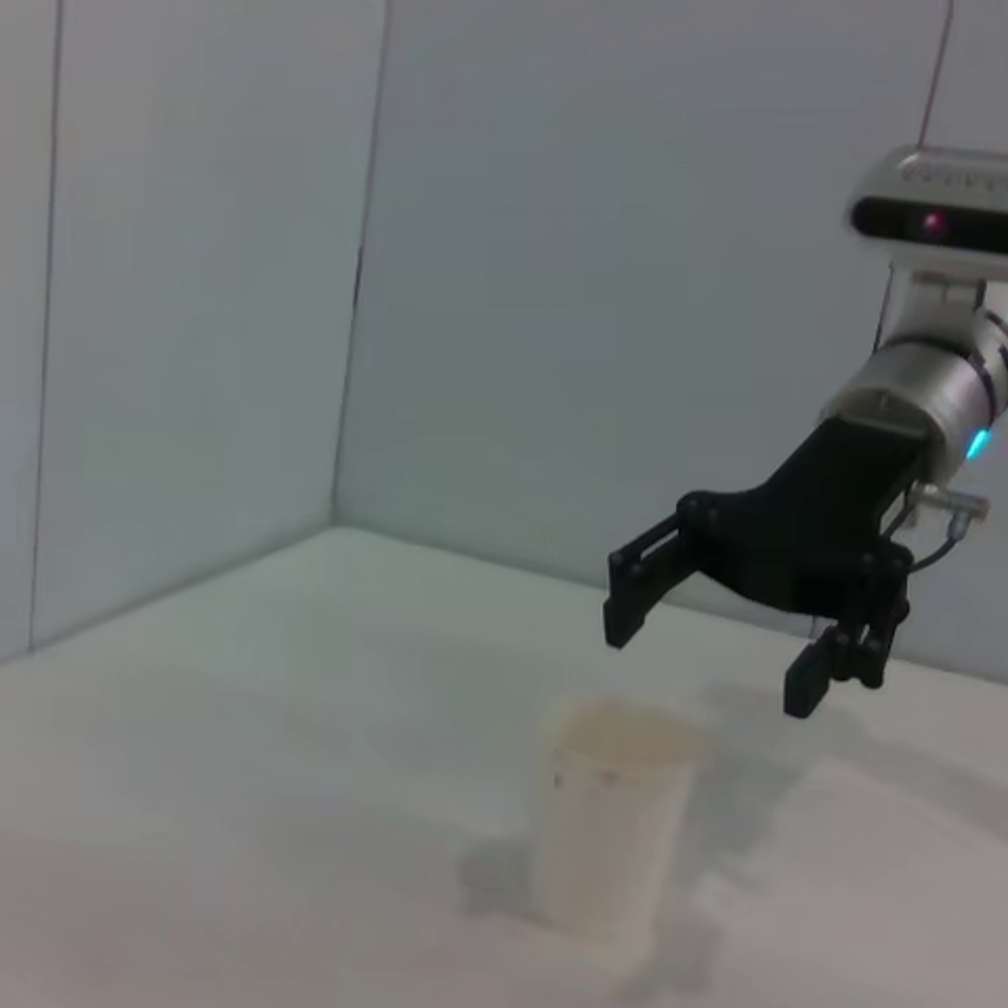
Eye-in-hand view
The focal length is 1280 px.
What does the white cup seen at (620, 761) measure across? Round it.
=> 6 centimeters
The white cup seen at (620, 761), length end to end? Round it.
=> 10 centimeters
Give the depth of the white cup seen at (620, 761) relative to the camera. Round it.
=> 55 centimeters
